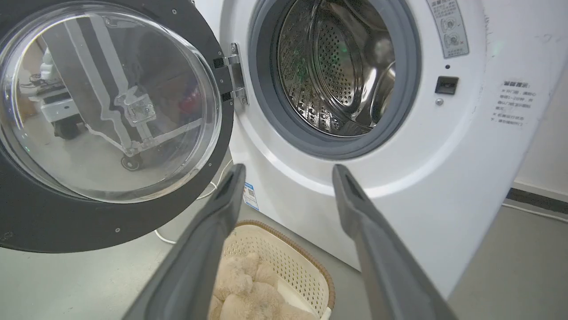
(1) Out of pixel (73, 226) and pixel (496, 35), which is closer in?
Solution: Pixel (496, 35) is in front.
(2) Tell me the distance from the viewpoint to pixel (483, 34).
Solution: Looks like 21.7 cm.
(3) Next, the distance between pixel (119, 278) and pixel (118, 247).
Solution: Close to 13.1 cm.
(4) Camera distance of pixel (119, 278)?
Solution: 61.4 cm or so.
